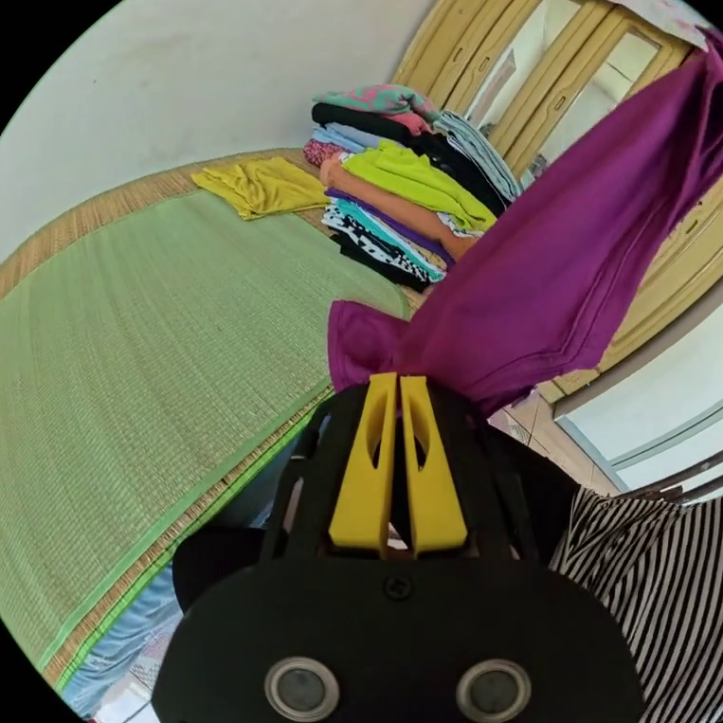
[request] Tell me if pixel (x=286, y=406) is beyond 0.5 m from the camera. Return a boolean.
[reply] False
